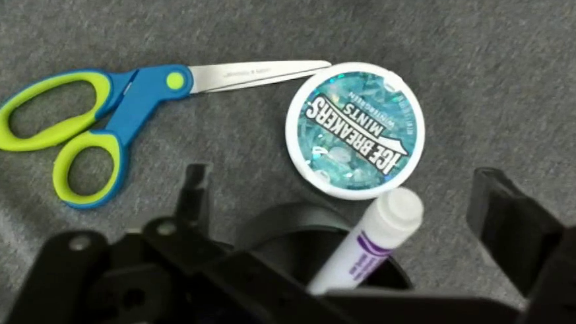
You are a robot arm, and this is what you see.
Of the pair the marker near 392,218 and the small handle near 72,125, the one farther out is the small handle.
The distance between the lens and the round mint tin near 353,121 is 27.3 cm.
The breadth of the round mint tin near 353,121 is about 7.7 cm.
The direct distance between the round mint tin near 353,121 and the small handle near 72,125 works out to 16.4 cm.
